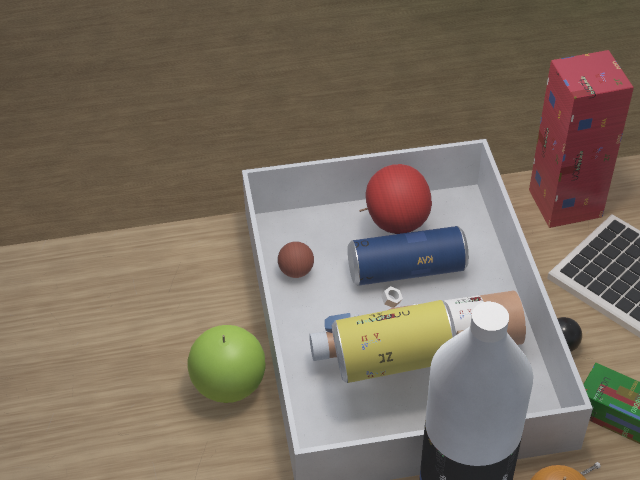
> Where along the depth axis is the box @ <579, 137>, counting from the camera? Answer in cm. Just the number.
134
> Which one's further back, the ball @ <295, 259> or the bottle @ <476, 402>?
ball
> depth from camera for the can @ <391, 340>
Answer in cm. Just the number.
120
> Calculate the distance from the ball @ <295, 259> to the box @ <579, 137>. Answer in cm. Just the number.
35
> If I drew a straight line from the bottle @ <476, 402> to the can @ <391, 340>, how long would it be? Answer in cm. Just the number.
23
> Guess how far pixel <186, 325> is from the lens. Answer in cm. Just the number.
135
